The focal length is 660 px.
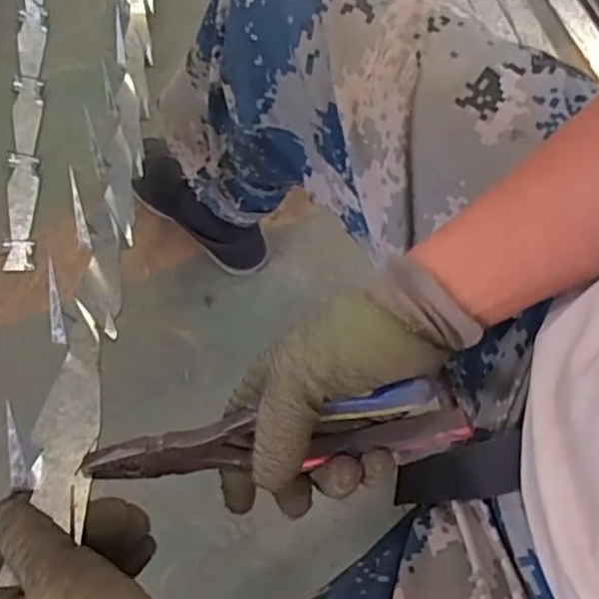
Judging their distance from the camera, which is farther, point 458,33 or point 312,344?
point 458,33

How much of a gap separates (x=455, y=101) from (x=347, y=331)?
0.685ft

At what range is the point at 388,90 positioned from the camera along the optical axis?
1.535ft

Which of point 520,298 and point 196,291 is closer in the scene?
point 520,298

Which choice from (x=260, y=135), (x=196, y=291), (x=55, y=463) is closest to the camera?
(x=55, y=463)

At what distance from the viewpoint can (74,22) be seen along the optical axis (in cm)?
108.6

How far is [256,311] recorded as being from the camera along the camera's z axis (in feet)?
3.092

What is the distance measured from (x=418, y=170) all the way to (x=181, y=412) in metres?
0.549

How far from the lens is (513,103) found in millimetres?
458

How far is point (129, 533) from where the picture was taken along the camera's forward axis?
14.82 inches

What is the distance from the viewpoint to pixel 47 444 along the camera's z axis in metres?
0.417

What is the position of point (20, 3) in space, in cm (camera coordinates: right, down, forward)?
(-45.5, -48.2, 109.5)

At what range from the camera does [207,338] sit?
0.929m

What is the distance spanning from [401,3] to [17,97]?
2.541 feet

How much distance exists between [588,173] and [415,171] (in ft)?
0.526

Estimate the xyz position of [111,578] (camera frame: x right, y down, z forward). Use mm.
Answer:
(-95, 140, 325)

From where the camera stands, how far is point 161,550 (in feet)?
2.641

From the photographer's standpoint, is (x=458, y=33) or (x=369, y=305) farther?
(x=458, y=33)

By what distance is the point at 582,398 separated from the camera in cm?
30.6

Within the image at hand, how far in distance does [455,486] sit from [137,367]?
57.1 centimetres

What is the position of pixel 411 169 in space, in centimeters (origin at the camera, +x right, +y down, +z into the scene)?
(7.9, -9.1, 47.3)

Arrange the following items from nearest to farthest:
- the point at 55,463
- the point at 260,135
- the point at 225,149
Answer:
1. the point at 55,463
2. the point at 260,135
3. the point at 225,149

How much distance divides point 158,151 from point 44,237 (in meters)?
0.208
